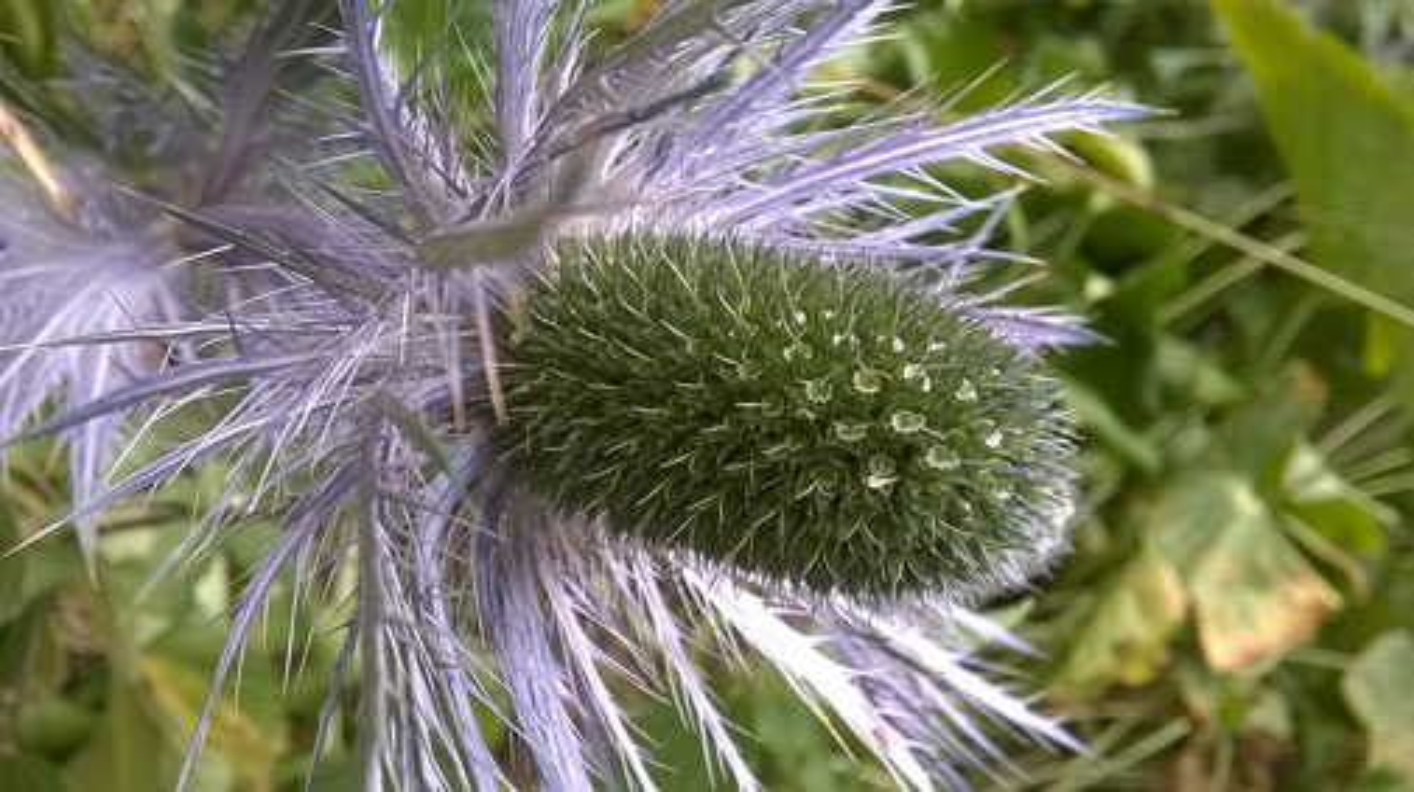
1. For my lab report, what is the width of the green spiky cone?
2.1 cm
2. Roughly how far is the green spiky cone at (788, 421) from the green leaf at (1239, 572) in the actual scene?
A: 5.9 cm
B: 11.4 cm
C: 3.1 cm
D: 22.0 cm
B
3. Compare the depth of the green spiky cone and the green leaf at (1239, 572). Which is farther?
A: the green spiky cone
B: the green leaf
B
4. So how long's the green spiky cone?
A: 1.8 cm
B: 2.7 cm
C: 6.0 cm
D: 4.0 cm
D
